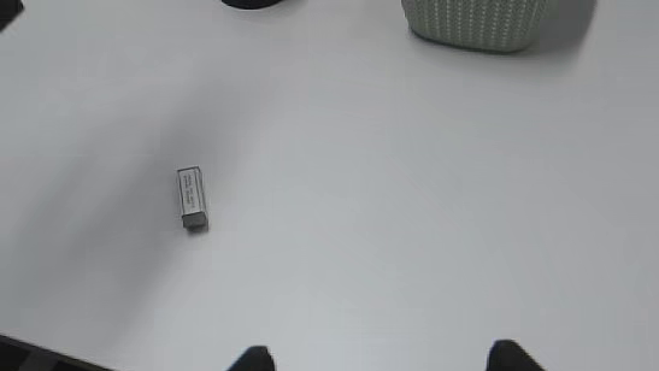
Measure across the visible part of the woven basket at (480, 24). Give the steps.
True size ≈ 11.2 cm
Opposite edges: (410, 25), (539, 25)
Size in the image = 539 - 410 = 129 px
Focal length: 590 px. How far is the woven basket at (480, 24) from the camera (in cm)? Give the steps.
Depth = focal length × true size / size in the image = 590 × 11.2 / 129 = 51.2 cm
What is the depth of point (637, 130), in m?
0.466
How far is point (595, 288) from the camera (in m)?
0.387
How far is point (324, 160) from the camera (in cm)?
45.9
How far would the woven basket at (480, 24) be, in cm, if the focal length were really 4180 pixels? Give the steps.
Depth = focal length × true size / size in the image = 4180 × 11.2 / 129 = 362.9 cm
